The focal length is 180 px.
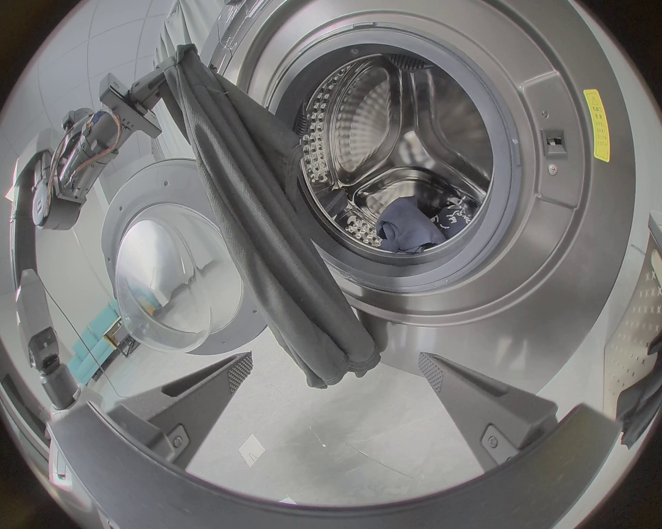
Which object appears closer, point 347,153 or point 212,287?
point 212,287

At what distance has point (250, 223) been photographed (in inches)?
5.92

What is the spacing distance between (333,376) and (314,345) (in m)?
0.067

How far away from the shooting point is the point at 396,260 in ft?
0.983

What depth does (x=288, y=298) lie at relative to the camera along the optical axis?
0.177m

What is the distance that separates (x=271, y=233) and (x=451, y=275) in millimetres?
202

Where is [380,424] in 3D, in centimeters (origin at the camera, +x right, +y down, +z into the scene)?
(11.6, 38.0, 32.3)

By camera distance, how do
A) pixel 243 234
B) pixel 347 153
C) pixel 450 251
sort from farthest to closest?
pixel 347 153
pixel 450 251
pixel 243 234

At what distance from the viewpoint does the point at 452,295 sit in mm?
203

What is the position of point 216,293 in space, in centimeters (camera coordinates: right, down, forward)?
(-24.7, 6.4, 34.1)

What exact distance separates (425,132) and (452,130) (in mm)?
60

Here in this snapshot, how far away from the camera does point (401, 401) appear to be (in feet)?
1.156

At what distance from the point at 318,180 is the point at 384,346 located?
0.488 m

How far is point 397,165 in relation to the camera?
0.410m

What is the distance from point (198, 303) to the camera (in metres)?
0.340

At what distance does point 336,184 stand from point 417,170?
0.844 ft

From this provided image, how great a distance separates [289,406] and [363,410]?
0.746 ft

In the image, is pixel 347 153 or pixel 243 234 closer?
pixel 243 234

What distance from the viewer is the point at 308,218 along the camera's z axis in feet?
1.106

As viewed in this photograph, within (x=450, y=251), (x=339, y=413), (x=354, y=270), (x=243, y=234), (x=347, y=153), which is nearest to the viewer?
(x=243, y=234)

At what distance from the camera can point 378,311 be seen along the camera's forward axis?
31.8 cm

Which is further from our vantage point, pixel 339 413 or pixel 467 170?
pixel 339 413

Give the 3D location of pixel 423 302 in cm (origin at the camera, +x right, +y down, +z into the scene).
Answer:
(13.3, 5.7, 24.1)
